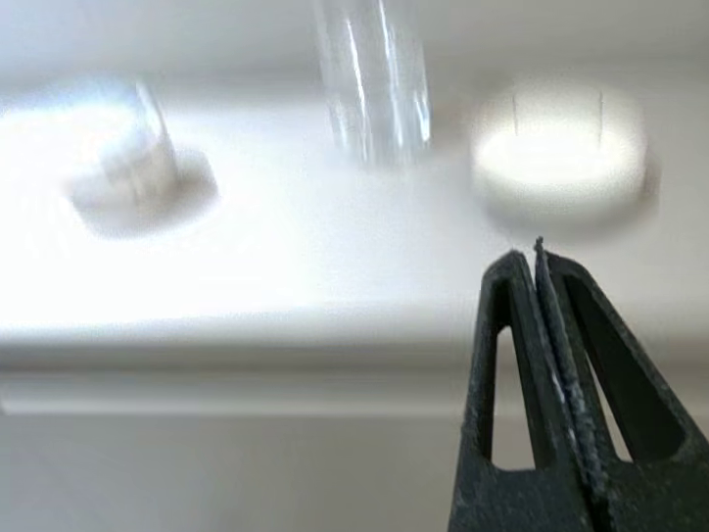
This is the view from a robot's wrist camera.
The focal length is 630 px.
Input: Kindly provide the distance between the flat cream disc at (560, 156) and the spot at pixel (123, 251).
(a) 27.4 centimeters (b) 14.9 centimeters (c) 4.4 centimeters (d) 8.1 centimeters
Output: a
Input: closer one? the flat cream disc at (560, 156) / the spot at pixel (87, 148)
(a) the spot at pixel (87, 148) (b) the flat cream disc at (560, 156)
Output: b
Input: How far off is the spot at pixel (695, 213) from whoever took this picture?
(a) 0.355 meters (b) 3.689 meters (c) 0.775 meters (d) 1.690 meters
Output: a
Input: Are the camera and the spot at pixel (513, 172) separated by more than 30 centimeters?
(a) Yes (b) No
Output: a
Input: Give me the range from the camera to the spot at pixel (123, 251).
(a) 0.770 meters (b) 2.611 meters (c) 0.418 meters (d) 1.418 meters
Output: c
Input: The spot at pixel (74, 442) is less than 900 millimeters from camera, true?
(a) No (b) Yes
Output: b
